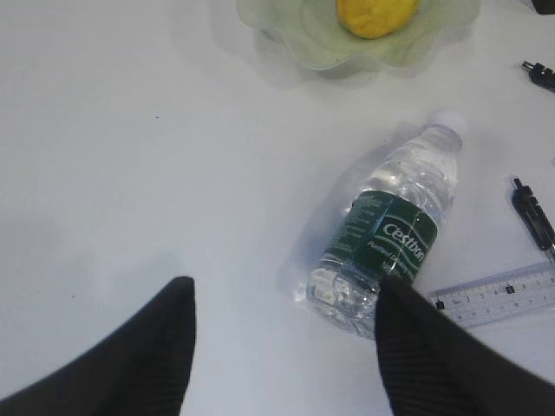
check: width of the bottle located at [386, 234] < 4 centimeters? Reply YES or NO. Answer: NO
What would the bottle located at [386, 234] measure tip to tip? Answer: Measured end to end, the bottle located at [386, 234] is approximately 18.0 centimeters.
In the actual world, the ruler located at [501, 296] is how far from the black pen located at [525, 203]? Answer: distance from the ruler located at [501, 296] to the black pen located at [525, 203] is roughly 7.6 centimeters
